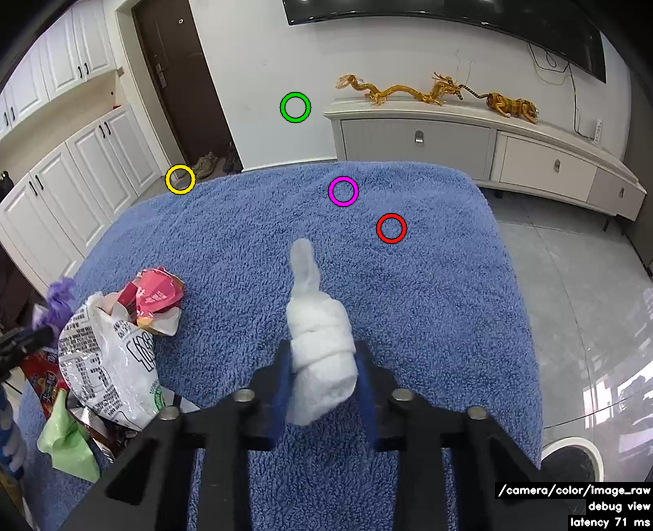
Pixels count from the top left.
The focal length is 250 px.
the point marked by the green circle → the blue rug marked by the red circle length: 104.7 centimetres
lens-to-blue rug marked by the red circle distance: 16.9 centimetres
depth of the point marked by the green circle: 90.4 centimetres
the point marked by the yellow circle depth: 171.2 centimetres
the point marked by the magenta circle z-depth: 20.8 centimetres
